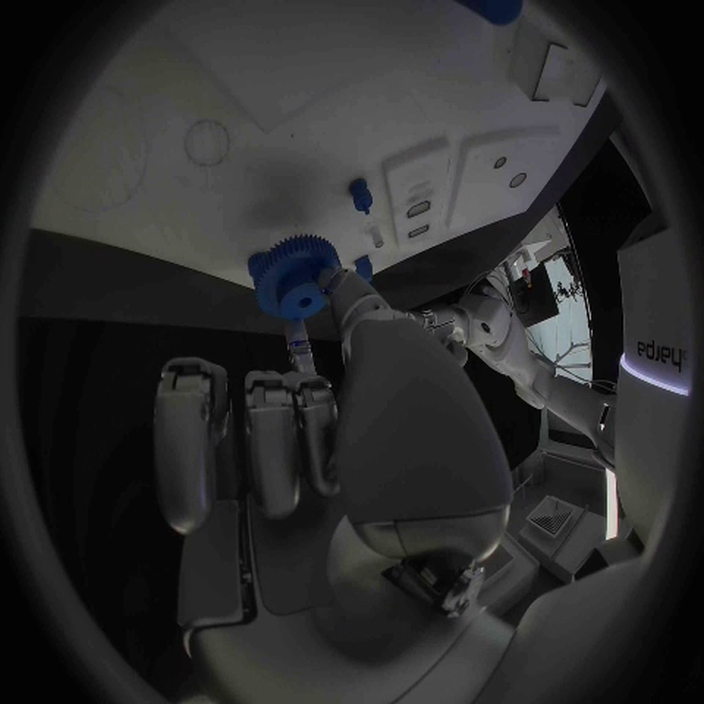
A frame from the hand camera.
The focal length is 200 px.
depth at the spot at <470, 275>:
47.4 cm
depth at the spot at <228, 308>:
22.9 cm
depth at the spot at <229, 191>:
9.3 cm
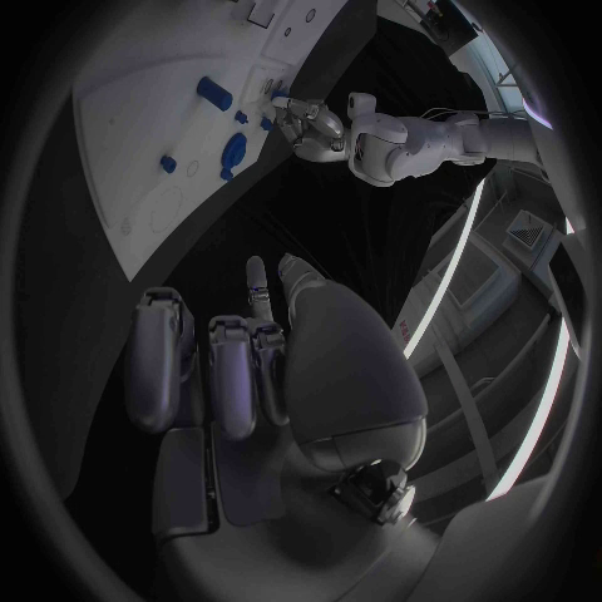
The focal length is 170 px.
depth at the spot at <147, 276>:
23.0 cm
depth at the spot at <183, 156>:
14.8 cm
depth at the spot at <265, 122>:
26.9 cm
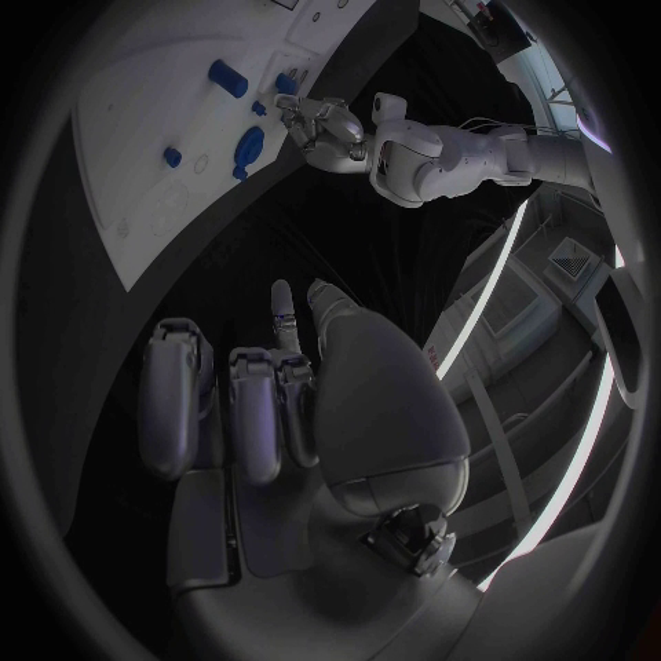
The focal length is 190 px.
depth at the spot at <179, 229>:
21.2 cm
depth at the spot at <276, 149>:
33.4 cm
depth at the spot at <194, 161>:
15.4 cm
